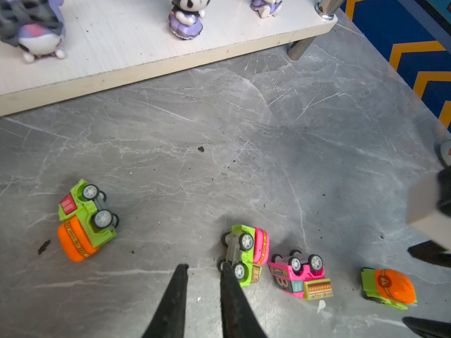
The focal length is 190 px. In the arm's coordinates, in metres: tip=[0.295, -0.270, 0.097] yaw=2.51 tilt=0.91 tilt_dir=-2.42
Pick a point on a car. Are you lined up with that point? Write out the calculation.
Car: at (298, 270)
Where the gripper would land, going straight down: (176, 266)
Gap right in the picture ≈ 0.106 m
Gap up in the picture ≈ -0.004 m
Picture right, in the arm's axes = (cos(yaw), sin(yaw)) = (cos(2.51), sin(2.51)) = (-0.807, 0.590)
Picture up, in the arm's axes = (-sin(yaw), cos(yaw)) = (-0.590, -0.807)
Move = gap right × picture right + gap up × picture up = 0.106 × (-0.807, 0.590) + (-0.004) × (-0.590, -0.807) = (-0.083, 0.066) m
Goal = tip + move = (0.295, -0.270) + (-0.083, 0.066) = (0.212, -0.204) m
Length of the move = √((-0.083)² + 0.066²) = 0.106 m
Lined up (within 0.02 m)? 0.106 ≥ 0.02, so no
